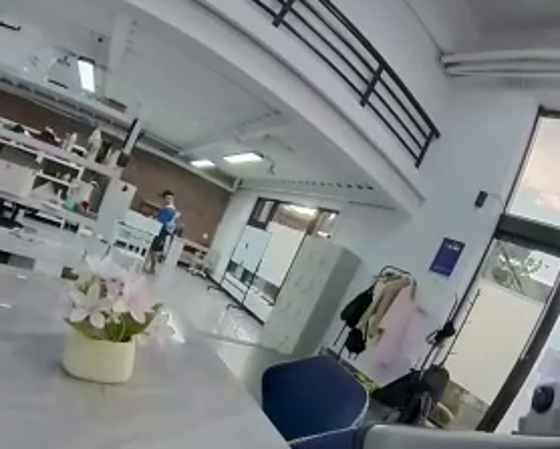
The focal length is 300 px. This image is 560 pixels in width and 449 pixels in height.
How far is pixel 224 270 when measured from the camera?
5.60m

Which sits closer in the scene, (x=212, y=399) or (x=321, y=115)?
(x=212, y=399)

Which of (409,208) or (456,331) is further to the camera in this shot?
(409,208)

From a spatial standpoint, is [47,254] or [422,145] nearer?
[47,254]

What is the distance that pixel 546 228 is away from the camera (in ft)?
8.94

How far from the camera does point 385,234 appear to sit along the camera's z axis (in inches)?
154.63

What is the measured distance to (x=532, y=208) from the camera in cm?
292.8

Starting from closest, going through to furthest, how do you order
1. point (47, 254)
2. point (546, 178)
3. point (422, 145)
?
point (47, 254), point (546, 178), point (422, 145)

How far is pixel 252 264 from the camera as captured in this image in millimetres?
5427

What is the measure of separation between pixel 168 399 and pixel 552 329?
11.303 ft

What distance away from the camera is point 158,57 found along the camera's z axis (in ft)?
10.82

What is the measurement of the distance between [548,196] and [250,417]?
3918 millimetres

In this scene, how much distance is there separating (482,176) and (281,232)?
329.3cm

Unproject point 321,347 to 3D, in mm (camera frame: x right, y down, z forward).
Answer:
(547, 1586, 3741)

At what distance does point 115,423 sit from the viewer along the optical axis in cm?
33.9

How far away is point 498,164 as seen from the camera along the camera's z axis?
10.783 feet

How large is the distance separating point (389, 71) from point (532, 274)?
2794mm

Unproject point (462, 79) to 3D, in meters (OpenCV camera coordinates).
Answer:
(2.599, -2.307, 4.237)

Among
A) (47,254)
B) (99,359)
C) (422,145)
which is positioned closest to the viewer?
(99,359)

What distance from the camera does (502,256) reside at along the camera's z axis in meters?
2.96

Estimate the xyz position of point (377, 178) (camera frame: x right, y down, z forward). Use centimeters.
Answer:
(109.9, -55.9, 352.6)

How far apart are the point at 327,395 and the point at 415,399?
7.559ft

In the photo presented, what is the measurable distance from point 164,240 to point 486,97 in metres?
5.26
